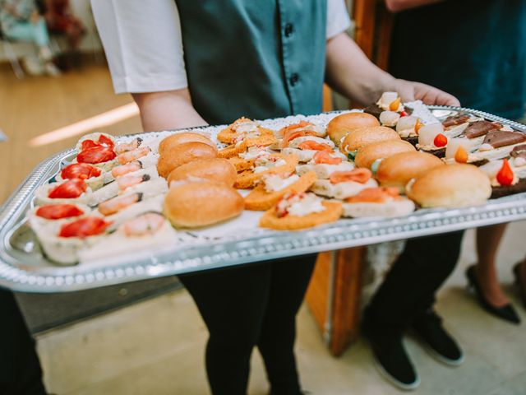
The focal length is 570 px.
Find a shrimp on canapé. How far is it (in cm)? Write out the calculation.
Pixel: (118, 203)
Edge pixels: (99, 211), (141, 195)
Size in the image = sqrt((141 - 99)**2 + (211 - 195)**2) = 45 px
Physical size ~ 4.4 cm
Distance = focal length * physical size / size in the image = 570 * 4.4 / 45 = 55.7 cm
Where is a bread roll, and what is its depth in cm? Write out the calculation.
Pixel: (450, 187)
Edge pixels: (405, 190), (490, 183)
Size in the image = sqrt((490 - 405)**2 + (190 - 183)**2) = 85 px
Physical size ~ 8.0 cm
Distance = focal length * physical size / size in the image = 570 * 8.0 / 85 = 53.6 cm
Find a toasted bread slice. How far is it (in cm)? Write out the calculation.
Pixel: (302, 220)
Edge pixels: (260, 225), (341, 212)
Size in the image = sqrt((341 - 260)**2 + (225 - 212)**2) = 82 px
Physical size ~ 7.5 cm
Distance = focal length * physical size / size in the image = 570 * 7.5 / 82 = 52.1 cm
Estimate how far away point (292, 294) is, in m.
0.75
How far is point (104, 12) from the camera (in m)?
0.64
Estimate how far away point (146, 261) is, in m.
0.48
